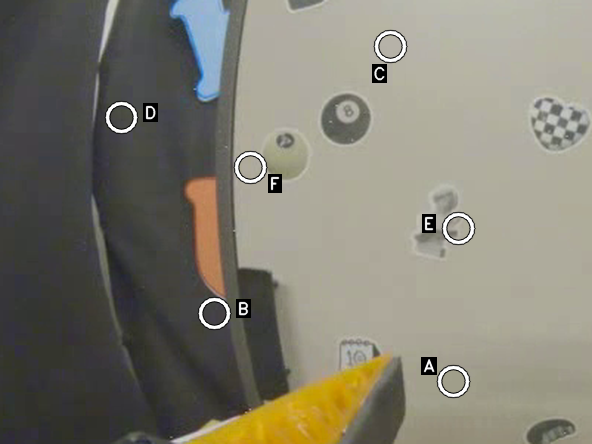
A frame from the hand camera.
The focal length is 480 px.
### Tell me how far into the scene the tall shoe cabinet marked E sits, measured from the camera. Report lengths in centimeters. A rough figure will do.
25 cm

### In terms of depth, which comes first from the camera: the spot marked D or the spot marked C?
the spot marked C

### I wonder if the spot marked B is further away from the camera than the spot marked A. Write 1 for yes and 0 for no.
1

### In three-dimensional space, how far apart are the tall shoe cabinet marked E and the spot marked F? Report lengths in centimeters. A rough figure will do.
13 cm

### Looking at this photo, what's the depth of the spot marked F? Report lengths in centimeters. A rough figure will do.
29 cm

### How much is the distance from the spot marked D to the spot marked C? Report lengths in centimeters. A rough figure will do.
74 cm

